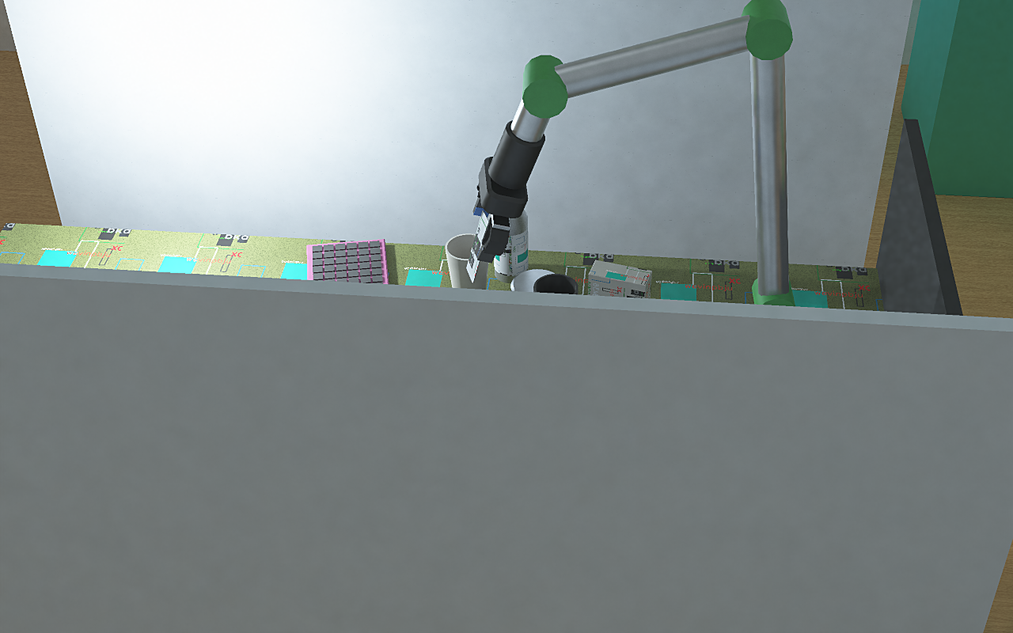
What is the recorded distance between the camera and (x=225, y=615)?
1707 mm

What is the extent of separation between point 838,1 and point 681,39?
689mm

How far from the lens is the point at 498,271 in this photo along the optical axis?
2271mm

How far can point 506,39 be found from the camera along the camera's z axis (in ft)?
7.68

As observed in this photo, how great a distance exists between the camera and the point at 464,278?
7.158 feet

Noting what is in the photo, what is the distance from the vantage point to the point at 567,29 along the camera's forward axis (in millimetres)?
2316

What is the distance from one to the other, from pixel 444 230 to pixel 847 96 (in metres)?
0.76

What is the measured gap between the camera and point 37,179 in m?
4.09

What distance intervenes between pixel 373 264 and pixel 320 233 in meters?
0.38

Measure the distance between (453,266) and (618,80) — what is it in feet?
1.92

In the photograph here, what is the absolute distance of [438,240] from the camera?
2.62 metres

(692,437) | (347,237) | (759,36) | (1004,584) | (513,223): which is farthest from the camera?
(1004,584)

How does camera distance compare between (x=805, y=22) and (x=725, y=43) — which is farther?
(x=805, y=22)

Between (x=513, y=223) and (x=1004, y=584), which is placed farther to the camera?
(x=1004, y=584)

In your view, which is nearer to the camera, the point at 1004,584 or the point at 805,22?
the point at 805,22

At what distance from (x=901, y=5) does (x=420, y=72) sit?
0.79 meters

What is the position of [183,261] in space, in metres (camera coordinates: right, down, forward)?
(-0.535, -0.091, 2.331)

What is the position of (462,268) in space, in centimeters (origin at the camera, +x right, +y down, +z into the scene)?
(-6.8, -7.4, 216.8)

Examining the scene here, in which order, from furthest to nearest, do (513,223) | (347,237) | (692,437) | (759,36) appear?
(347,237) > (513,223) > (759,36) > (692,437)

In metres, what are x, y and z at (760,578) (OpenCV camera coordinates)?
(0.282, 0.290, 1.564)

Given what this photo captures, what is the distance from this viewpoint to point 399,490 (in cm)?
153.6

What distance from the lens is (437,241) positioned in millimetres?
2619

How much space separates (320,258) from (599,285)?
1.718 ft
